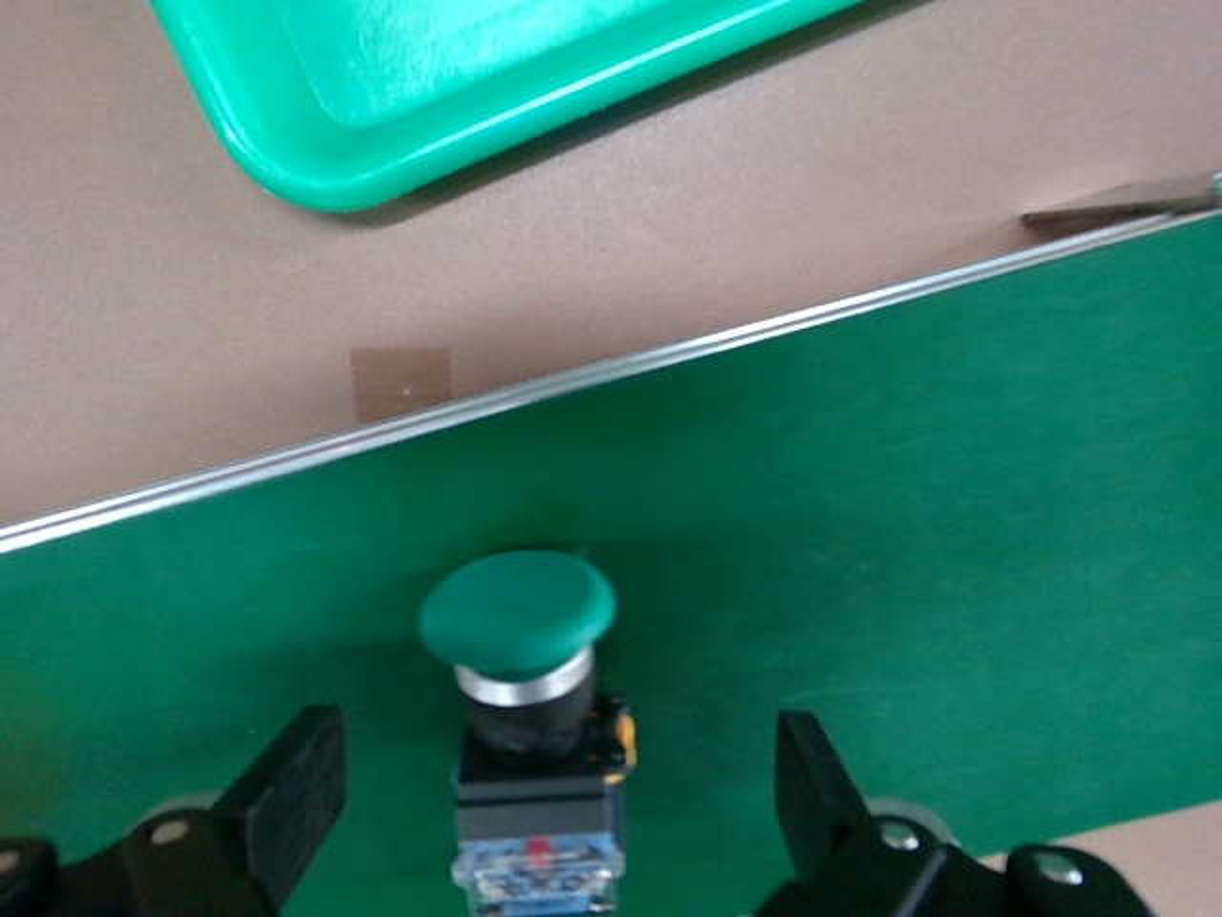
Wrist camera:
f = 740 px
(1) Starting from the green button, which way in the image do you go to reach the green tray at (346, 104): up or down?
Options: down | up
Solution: up
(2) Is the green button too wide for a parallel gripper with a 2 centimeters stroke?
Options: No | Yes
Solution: Yes
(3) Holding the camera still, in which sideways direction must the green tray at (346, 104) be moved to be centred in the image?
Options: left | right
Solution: right
